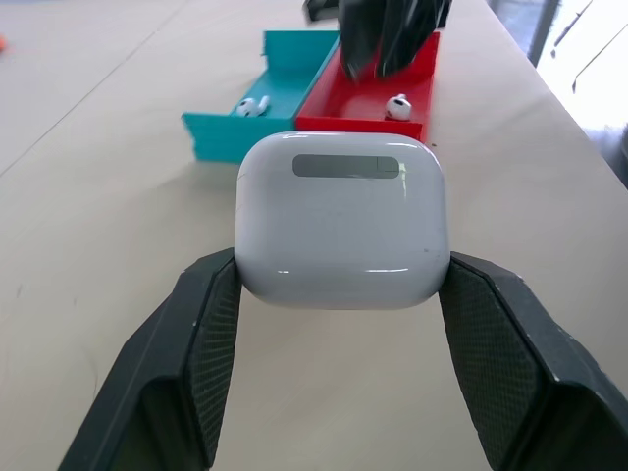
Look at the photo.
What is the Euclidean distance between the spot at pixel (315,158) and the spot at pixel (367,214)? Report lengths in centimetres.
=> 1.9 centimeters
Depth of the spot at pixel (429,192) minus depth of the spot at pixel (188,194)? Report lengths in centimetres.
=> -19.4 centimeters
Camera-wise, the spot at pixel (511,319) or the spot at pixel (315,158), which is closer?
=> the spot at pixel (511,319)
